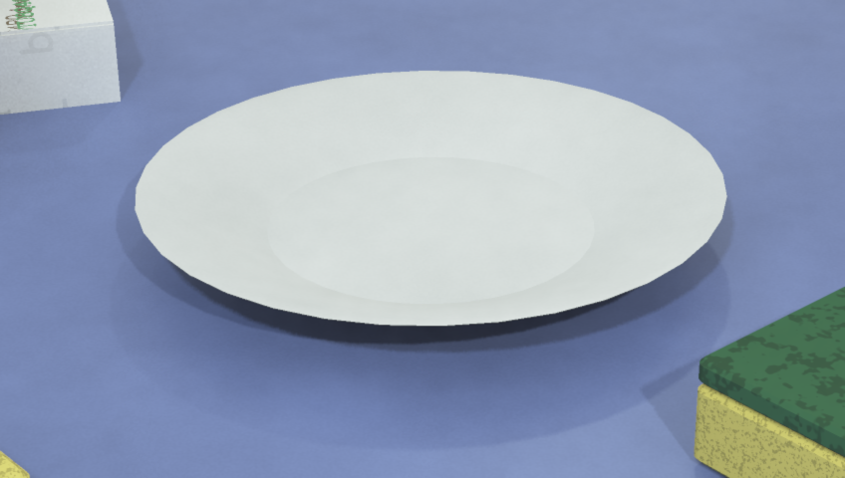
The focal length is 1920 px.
<question>Which is nearer to us in this shot, the surface at [287, 465] or the plate at [430, 198]? Answer in a sentence.</question>
<answer>The surface at [287, 465] is the nearer one.</answer>
<question>Give me the depth of the surface at [599, 208]. A rough figure will do. Answer in a sentence.</question>
<answer>Its depth is about 54cm.</answer>
<question>Along the viewing direction, how far away is the surface at [200, 242]? A rough figure will do. Tell me briefly.</question>
<answer>51cm.</answer>
<question>How far is the surface at [438, 289] from where the picture was taken? A rough figure will do. Tell me briefly.</question>
<answer>About 50cm.</answer>
<question>Measure the straight-line distance from the surface at [438, 289] to the plate at [430, 198]. A rough figure will do. Tell me briefly.</question>
<answer>Close to 5cm.</answer>
